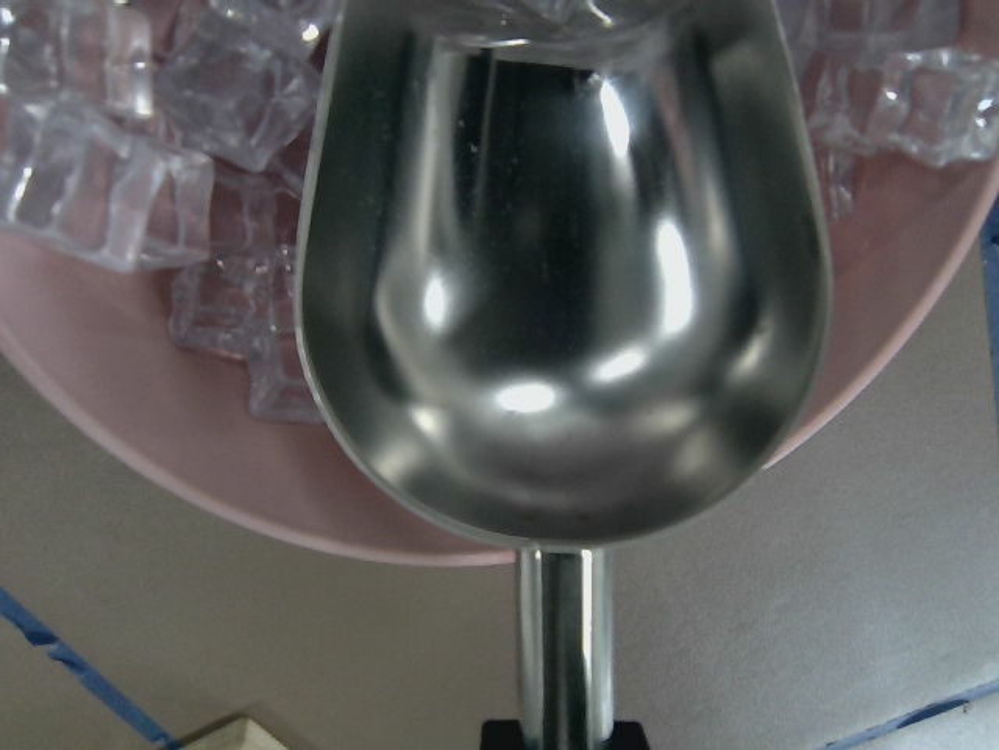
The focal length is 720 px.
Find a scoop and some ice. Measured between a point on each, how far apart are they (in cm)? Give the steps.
Scoop: at (564, 272), depth ≈ 14.0 cm
Ice: at (238, 97), depth ≈ 15.6 cm
Offset across the image ≈ 8.0 cm
Depth offset = 15.6 - 14.0 = 1.6 cm
Distance = √(offset across the image² + depth offset²) = √(8.0² + 1.6²) = 8.2 cm
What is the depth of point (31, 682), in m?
0.30
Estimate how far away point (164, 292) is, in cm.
17.4
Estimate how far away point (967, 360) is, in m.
0.28
